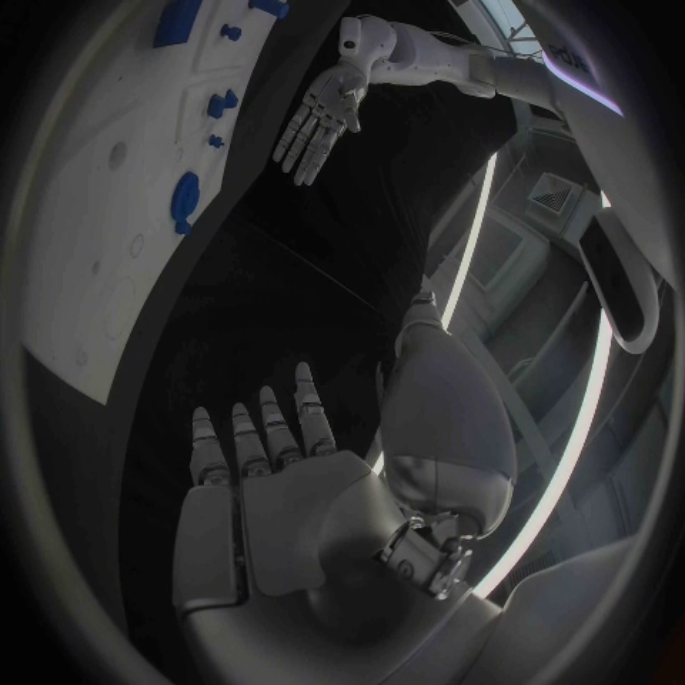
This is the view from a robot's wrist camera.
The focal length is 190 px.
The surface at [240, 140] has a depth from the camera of 0.307 m.
